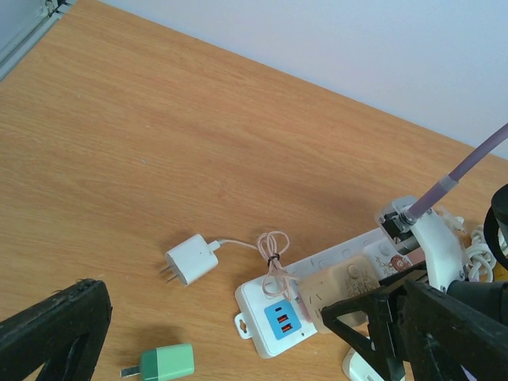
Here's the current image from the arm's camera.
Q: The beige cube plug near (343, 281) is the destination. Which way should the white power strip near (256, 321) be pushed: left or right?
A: right
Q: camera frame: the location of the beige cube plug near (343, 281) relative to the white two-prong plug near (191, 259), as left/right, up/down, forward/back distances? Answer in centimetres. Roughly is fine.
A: right: 15 centimeters, down: 1 centimeter, back: 4 centimeters
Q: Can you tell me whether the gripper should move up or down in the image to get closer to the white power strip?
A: down
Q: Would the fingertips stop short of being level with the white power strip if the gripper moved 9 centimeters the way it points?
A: yes
